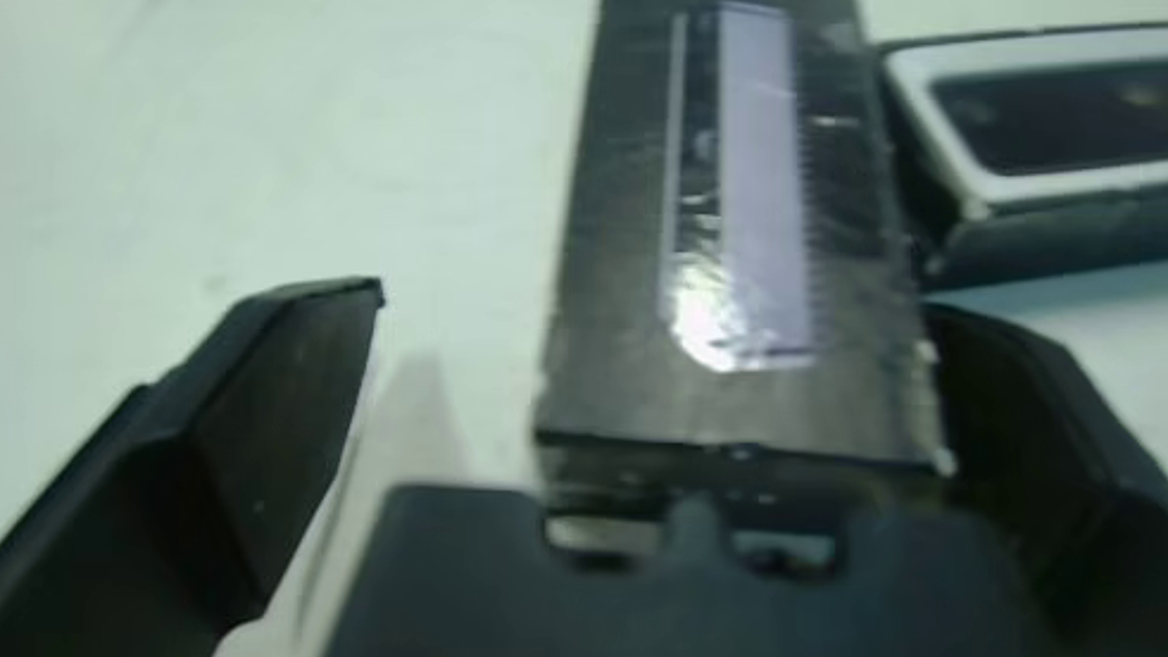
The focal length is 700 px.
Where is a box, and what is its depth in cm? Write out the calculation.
Pixel: (733, 308)
Edges: (564, 241), (902, 241)
Size in the image = 902 − 564 = 338 px
Real size ≈ 5.2 cm
Distance = focal length × real size / size in the image = 700 × 5.2 / 338 = 10.8 cm
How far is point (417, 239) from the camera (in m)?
0.147
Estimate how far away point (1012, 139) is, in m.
0.134
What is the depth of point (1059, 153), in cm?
13.3
